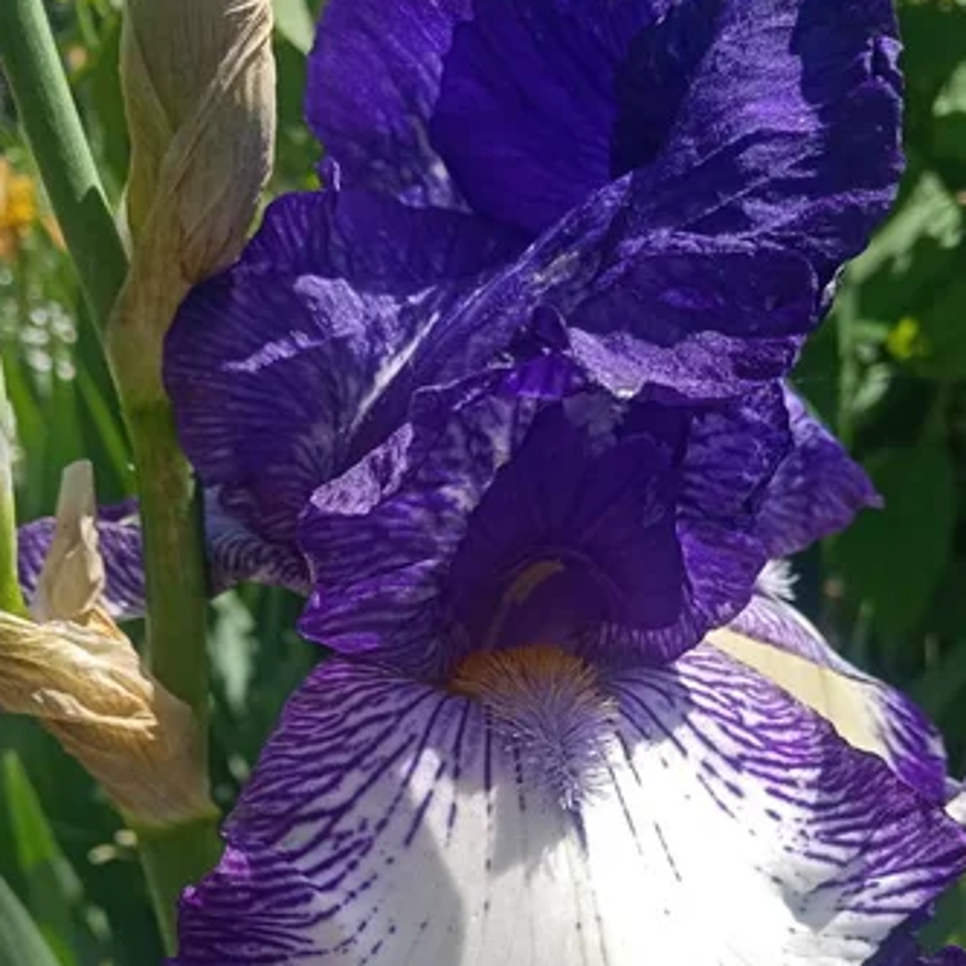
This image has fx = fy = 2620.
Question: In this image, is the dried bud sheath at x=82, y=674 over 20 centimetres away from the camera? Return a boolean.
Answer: True

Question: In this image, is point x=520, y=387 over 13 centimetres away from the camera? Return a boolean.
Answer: True

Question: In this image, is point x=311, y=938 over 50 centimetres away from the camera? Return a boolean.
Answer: False

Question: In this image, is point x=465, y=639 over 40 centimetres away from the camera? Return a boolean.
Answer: False

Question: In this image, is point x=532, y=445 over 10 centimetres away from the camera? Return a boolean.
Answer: True

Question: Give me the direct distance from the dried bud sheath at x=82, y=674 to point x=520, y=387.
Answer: 49 millimetres.

